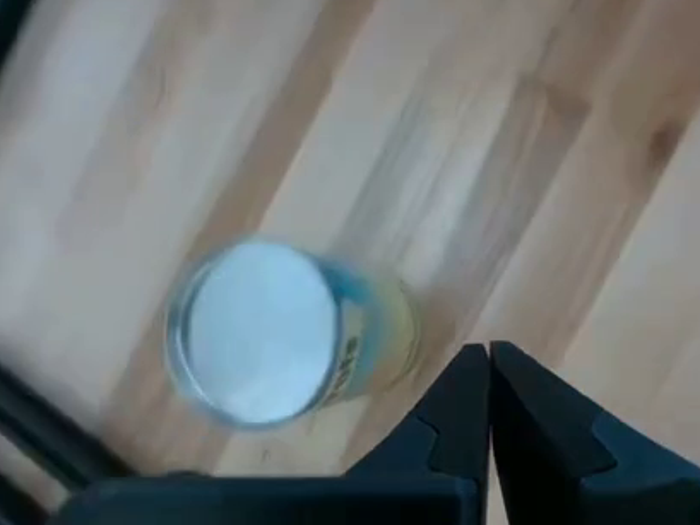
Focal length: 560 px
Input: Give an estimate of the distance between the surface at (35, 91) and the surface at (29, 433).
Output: distance from the surface at (35, 91) to the surface at (29, 433) is roughly 21.3cm
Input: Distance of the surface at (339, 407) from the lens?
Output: The camera sees the surface at (339, 407) at a depth of 28.7cm.
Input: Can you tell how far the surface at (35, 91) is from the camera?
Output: Along the camera's viewing axis, the surface at (35, 91) is 38.8cm out.
